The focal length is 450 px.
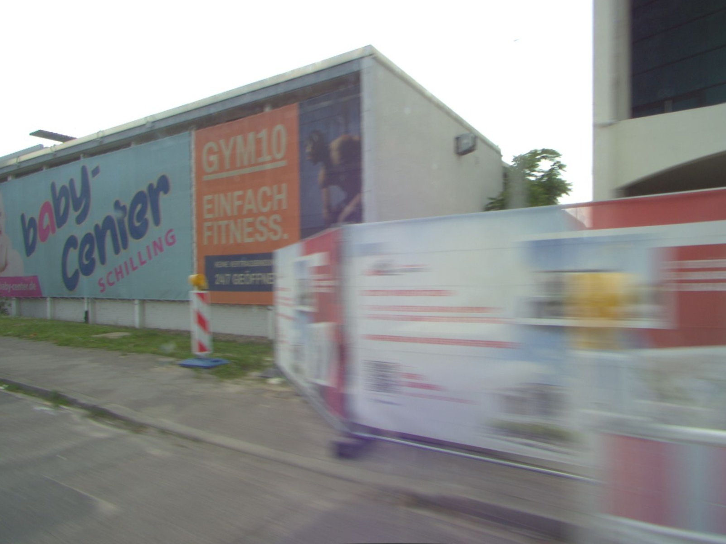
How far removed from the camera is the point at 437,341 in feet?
11.5

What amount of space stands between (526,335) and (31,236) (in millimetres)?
27539

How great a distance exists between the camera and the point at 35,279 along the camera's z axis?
23664 mm

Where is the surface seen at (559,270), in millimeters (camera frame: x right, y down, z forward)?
(1347, -7, 2967)

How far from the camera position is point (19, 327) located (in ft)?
42.2

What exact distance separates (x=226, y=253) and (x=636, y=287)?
47.6ft

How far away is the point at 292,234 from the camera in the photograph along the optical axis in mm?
14004

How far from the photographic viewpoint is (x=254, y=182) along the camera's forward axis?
14.9 meters

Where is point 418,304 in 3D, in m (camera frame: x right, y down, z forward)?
(0.45, 0.26, 3.62)

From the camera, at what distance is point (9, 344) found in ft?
34.4

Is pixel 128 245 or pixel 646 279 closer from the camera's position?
pixel 646 279

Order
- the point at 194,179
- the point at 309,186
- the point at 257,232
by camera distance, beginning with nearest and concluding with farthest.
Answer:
the point at 309,186 < the point at 257,232 < the point at 194,179

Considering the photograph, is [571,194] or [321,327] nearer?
[321,327]

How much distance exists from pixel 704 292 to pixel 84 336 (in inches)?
489

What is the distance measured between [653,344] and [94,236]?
22413mm

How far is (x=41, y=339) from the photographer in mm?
11141

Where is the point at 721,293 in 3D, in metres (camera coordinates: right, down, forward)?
(2.08, 0.12, 2.45)

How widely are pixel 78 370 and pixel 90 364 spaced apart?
19.5 inches

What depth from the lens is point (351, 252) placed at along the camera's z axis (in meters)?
3.97

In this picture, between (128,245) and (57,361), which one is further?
(128,245)

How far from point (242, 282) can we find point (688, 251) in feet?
46.4

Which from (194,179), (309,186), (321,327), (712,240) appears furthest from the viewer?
(194,179)

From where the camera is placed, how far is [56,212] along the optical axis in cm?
2232
